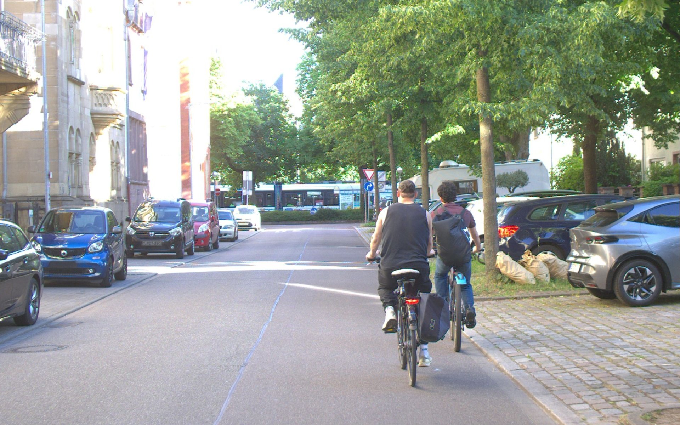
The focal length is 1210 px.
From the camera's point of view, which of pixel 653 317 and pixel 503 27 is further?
pixel 503 27

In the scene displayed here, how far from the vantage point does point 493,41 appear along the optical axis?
1790 centimetres

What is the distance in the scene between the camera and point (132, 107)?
40966 millimetres

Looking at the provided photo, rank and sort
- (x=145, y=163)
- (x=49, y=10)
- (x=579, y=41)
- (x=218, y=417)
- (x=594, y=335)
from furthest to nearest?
1. (x=145, y=163)
2. (x=49, y=10)
3. (x=579, y=41)
4. (x=594, y=335)
5. (x=218, y=417)

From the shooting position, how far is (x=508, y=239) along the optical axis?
19.5 metres

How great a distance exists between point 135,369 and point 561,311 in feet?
23.1

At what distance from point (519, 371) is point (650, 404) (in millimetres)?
2332

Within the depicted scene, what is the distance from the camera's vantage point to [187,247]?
117 ft

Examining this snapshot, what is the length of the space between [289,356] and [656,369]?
3811 millimetres

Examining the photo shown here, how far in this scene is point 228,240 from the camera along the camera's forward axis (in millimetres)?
45450

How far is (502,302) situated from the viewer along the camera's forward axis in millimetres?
18379

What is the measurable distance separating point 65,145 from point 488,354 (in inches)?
953

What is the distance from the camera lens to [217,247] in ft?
140

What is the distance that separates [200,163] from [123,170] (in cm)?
2544

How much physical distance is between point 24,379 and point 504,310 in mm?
7860

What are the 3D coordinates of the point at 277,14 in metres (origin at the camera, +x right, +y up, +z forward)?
(-0.95, 3.02, 19.10)

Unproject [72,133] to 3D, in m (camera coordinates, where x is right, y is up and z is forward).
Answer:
(-7.71, 2.16, 35.28)

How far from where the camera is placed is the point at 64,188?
34983 mm

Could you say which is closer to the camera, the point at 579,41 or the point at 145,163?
the point at 579,41

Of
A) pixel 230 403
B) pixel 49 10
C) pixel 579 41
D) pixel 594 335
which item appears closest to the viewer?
pixel 230 403

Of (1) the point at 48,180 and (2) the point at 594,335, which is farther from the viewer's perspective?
(1) the point at 48,180

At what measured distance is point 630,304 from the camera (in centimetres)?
1710

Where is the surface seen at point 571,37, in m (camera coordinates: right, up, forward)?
(3.14, 2.29, 16.35)
